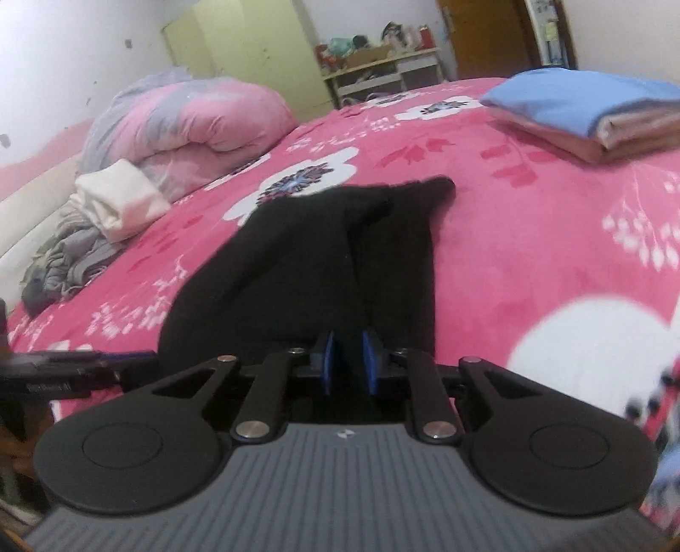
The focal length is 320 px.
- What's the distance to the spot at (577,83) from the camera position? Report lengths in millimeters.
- ~300 millimeters.
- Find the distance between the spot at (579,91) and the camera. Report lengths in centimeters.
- ~27.5 centimeters.
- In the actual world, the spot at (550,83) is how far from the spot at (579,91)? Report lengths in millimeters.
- ~77 millimeters.
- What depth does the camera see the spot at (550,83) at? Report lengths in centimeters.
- ~33.8 centimeters.
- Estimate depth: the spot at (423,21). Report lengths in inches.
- ~68.3 inches.
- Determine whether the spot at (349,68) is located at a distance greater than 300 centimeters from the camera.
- No.
